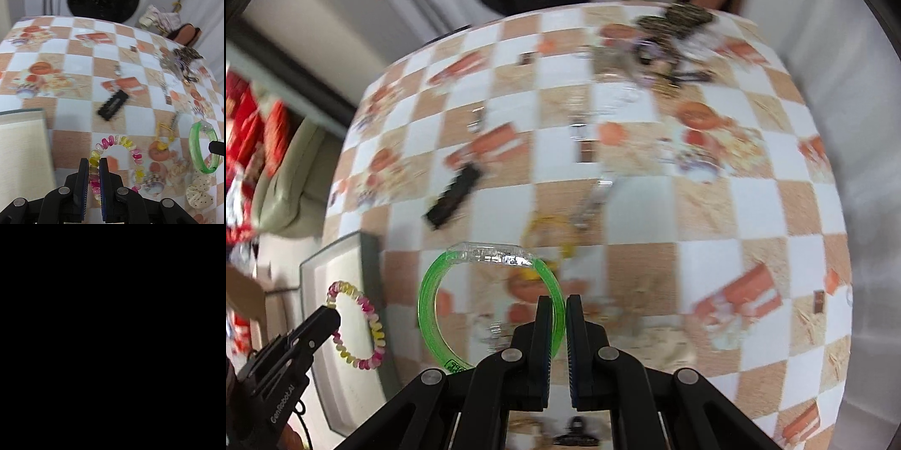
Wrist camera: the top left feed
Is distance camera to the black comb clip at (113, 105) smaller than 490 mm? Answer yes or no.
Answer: Yes.
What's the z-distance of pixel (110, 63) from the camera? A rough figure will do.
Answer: Along the camera's viewing axis, pixel (110, 63) is 344 mm out.
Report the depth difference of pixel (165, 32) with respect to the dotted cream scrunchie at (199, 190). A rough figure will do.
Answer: From the viewpoint, pixel (165, 32) is farther than the dotted cream scrunchie at (199, 190) by approximately 600 mm.
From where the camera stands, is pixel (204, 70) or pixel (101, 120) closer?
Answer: Of pixel (204, 70) and pixel (101, 120), the lower depth value goes to pixel (101, 120).
